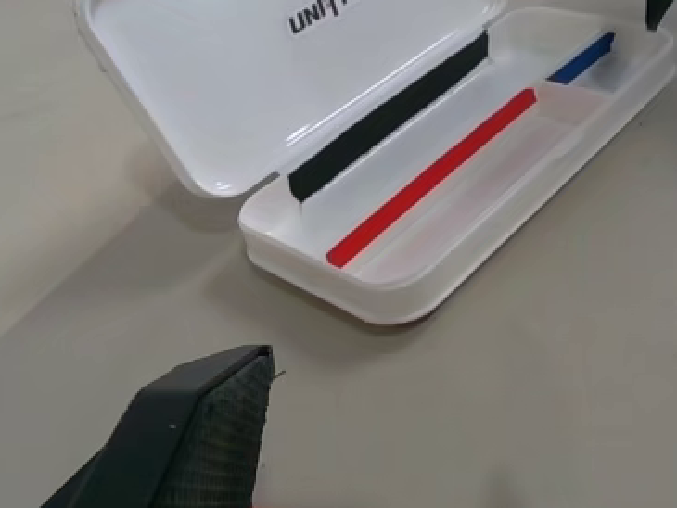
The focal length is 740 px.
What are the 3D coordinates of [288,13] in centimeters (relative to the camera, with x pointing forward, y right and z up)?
(30.3, -1.9, 9.4)

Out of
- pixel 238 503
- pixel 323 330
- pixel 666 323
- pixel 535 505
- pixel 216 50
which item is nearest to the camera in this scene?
pixel 238 503

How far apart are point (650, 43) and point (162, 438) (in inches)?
12.22

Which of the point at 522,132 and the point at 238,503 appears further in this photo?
the point at 522,132

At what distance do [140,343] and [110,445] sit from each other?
201 mm

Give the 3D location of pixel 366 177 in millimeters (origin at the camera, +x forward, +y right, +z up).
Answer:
(300, 12, 31)

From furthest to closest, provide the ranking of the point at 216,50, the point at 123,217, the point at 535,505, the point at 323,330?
1. the point at 123,217
2. the point at 216,50
3. the point at 323,330
4. the point at 535,505

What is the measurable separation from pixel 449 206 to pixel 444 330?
0.059 metres

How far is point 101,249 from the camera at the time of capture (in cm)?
32.4

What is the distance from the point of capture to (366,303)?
0.233 m

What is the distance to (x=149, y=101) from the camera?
0.268 m

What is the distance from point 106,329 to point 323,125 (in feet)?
0.378

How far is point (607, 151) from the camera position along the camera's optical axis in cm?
28.7

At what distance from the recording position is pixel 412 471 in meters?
0.195

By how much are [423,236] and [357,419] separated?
7.8cm

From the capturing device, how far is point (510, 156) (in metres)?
0.288

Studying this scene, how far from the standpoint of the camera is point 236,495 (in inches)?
3.44

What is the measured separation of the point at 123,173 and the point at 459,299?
0.199m

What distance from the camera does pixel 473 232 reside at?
0.779ft

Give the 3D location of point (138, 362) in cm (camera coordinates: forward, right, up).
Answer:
(26.0, -6.8, -3.8)

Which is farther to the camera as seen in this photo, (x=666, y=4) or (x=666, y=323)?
(x=666, y=4)

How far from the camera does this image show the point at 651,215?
0.251 m

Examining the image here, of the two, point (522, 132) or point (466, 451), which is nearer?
point (466, 451)
